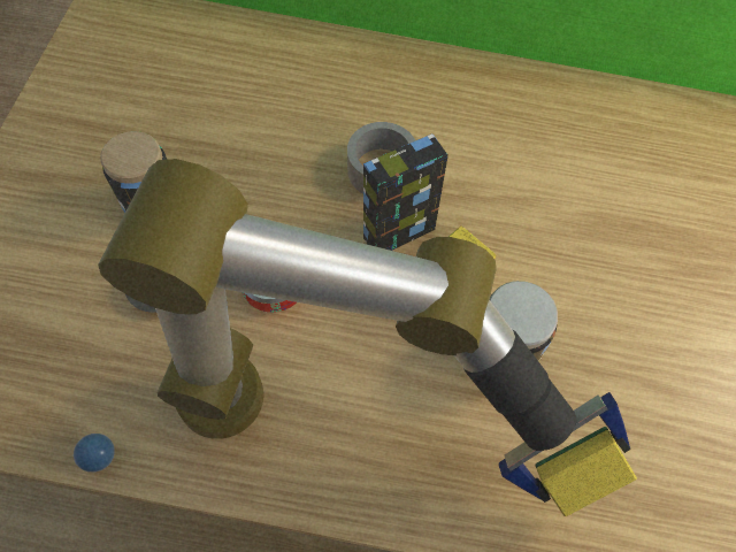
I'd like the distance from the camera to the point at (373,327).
36.7 in
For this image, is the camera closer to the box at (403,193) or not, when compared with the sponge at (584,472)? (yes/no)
no
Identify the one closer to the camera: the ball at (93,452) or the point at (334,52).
the ball at (93,452)
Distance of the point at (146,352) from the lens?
36.0 in
